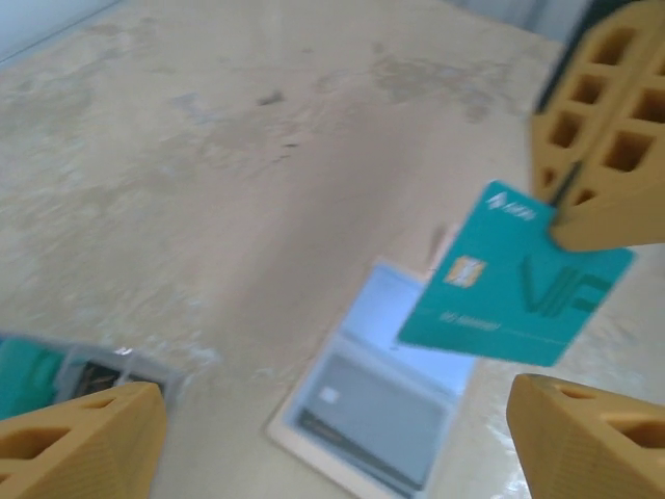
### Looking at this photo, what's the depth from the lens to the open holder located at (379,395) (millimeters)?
~273 mm.

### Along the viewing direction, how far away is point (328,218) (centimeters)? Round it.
~36 cm.

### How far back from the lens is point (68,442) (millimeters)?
~66 mm.

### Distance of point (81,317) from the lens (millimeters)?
~297 mm.

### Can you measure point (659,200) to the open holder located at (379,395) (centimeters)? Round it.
~21 cm.

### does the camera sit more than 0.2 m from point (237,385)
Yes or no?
Yes.

